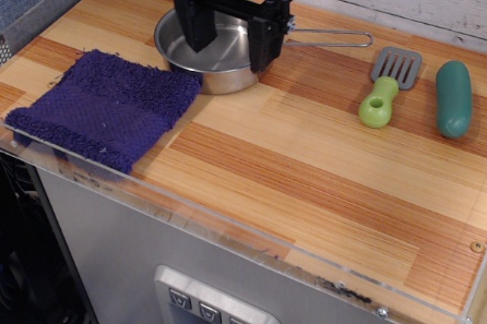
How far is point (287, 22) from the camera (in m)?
0.44
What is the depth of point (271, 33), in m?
0.45
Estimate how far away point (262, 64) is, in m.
0.46
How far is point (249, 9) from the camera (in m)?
0.45
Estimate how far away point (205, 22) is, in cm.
49.4
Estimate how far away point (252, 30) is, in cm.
44.4
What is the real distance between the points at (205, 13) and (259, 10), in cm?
6.3
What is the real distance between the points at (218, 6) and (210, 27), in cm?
4.2
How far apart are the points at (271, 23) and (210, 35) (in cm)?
7.9
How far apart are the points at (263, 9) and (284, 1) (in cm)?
1.9
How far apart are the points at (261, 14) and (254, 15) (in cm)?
0.4
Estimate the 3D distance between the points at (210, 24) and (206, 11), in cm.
1.3
